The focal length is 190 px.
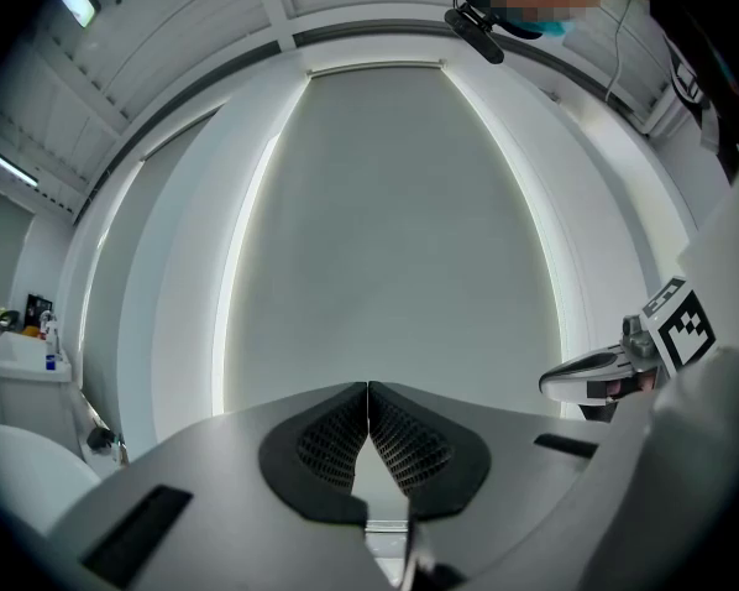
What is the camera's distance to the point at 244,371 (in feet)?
1.231

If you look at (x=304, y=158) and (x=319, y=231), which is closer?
(x=319, y=231)

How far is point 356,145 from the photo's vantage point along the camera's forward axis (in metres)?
0.501

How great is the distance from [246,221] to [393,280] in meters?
0.453

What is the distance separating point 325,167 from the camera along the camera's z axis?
486 mm

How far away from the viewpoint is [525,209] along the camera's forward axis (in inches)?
15.81

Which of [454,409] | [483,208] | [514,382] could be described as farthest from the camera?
[483,208]

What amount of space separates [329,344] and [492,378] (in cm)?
34.7

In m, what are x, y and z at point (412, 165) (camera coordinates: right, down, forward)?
(0.123, -0.373, 0.462)

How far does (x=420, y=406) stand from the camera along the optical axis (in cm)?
7.3

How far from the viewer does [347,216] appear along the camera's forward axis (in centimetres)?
43.6

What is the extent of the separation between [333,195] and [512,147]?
0.604 metres

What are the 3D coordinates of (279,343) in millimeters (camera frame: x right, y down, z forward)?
(-197, 106, 382)

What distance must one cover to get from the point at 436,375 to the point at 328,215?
0.442 meters

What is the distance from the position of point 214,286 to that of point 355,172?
0.486 m

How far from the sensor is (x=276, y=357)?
37.6 centimetres

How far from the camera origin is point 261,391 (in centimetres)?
36.3

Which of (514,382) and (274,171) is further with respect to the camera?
(274,171)

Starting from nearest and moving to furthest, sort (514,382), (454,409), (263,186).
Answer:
(454,409) → (514,382) → (263,186)

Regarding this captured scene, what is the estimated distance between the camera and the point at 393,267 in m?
0.397

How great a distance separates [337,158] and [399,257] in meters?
0.385

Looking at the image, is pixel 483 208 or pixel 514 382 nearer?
pixel 514 382

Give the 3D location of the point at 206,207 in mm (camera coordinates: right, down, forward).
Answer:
(-403, -218, 347)
